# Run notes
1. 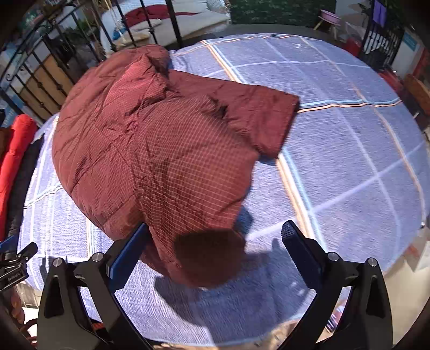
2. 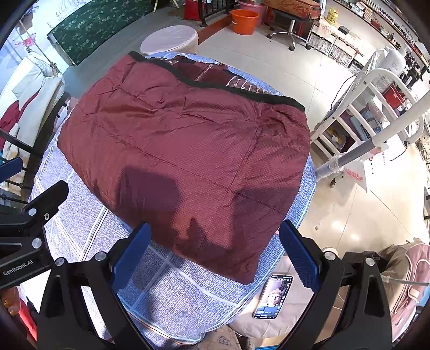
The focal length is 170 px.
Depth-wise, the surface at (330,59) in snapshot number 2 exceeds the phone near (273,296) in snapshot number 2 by 33.4 inches.
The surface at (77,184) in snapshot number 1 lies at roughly 5.9 inches from the camera.
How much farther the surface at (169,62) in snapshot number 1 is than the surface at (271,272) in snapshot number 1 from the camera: 8.0 inches.
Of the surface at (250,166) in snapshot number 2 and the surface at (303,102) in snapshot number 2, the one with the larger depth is the surface at (303,102) in snapshot number 2.
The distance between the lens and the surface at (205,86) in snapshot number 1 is 10.4 inches.
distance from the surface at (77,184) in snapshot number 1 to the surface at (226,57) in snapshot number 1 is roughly 15.4 inches
